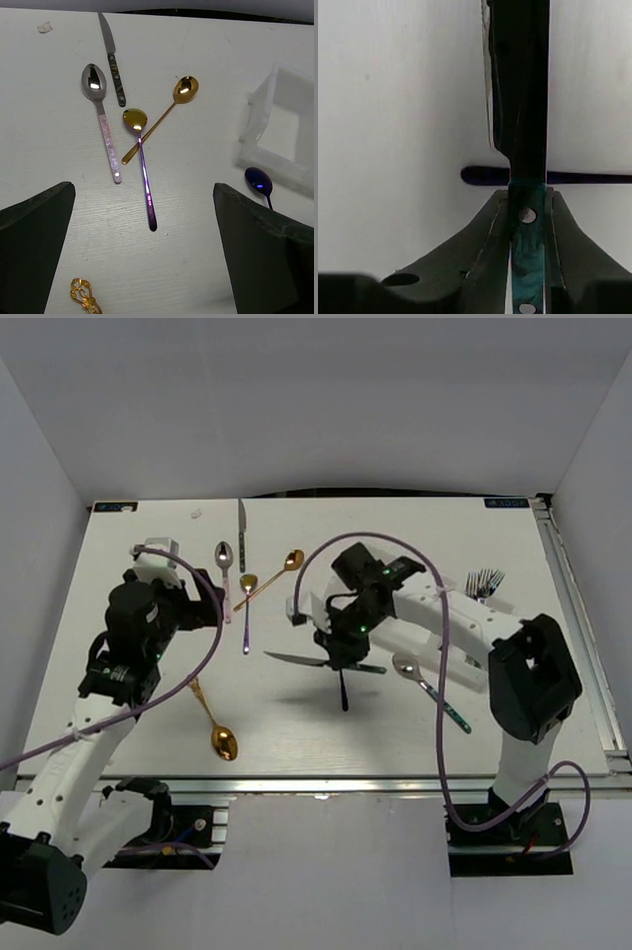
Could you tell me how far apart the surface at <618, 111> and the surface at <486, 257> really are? The distance from the surface at <618, 111> to the surface at <486, 257> is 15.0 centimetres.
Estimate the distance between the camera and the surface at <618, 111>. The surface at <618, 111> sits 21.2 centimetres from the camera.
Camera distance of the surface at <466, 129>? The depth of the surface at <466, 129> is 24.1 centimetres.
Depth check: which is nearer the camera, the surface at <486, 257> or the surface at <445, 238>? The nearer to the camera, of the surface at <486, 257> and the surface at <445, 238>, is the surface at <486, 257>.
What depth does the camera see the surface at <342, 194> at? The surface at <342, 194> is at a depth of 27.7 centimetres.
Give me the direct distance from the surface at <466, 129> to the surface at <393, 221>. From the surface at <466, 129> to the surface at <393, 221> it is 7.6 centimetres.
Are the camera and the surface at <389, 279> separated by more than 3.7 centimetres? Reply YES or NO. YES.
